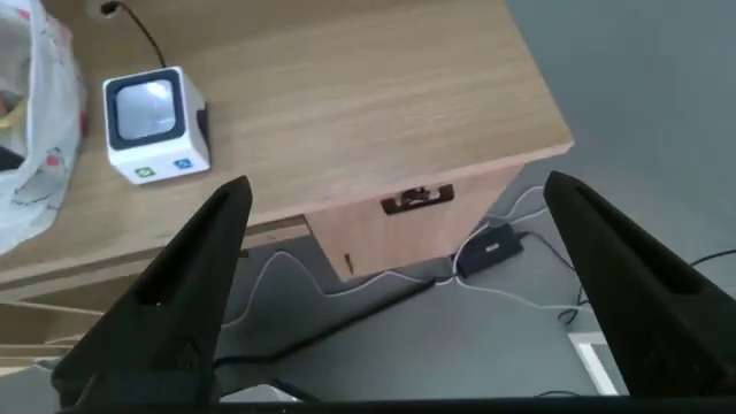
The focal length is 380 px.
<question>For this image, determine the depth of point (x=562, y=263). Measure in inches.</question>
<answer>46.3 in</answer>
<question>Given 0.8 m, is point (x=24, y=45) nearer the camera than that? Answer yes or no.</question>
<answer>Yes</answer>
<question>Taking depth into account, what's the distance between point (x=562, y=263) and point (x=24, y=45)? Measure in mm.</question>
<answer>1335 mm</answer>
